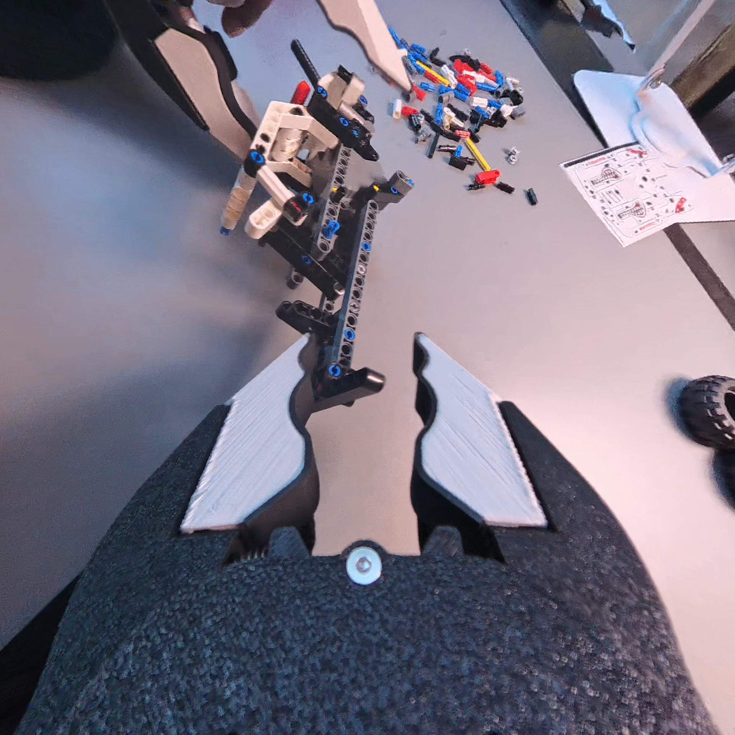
Q: Depth estimate for the surface at (x=202, y=535), please. Answer in centimetres. Just the number.
A: 6.0
Q: Need to know the nearer one: the surface at (x=469, y=700) or the surface at (x=26, y=404).
A: surface at (x=469, y=700)
Q: dist the surface at (x=216, y=164) to the surface at (x=711, y=367) (centimetres)? Just the number.
A: 44.9
